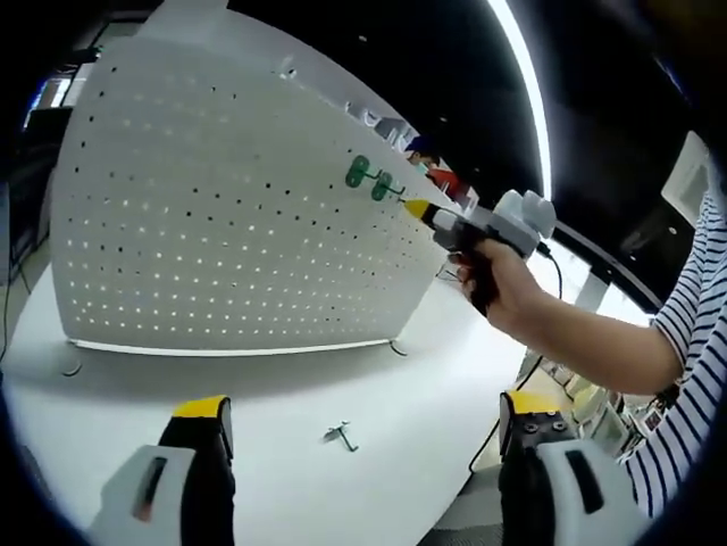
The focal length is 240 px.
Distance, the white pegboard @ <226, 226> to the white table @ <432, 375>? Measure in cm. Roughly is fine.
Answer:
54 cm.
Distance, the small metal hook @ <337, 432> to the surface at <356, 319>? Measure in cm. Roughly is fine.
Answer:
23 cm.
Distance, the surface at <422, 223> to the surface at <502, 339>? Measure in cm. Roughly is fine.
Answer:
117 cm.
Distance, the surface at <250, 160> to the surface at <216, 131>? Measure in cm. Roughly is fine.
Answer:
5 cm.
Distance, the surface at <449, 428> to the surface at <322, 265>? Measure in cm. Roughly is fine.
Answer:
39 cm.
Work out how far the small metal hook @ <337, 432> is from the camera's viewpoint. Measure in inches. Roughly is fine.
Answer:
12 in.
